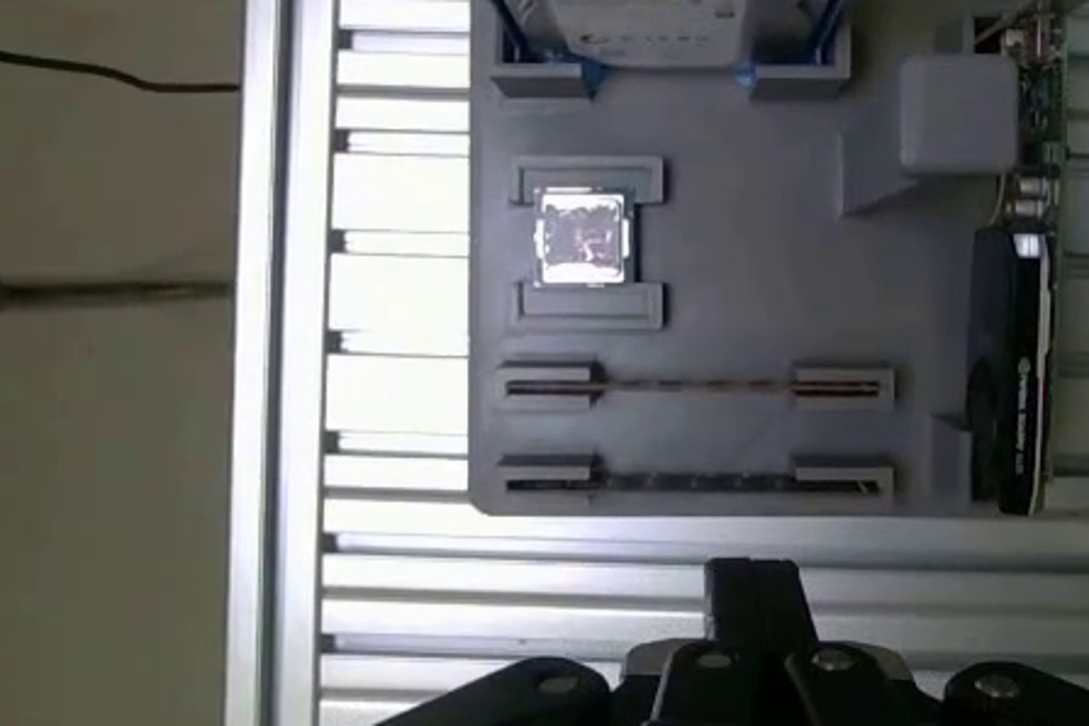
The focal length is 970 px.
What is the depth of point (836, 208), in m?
0.367
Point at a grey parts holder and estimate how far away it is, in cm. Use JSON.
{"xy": [797, 378], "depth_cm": 35.4}
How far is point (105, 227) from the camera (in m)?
1.166
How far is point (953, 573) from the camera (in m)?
0.376
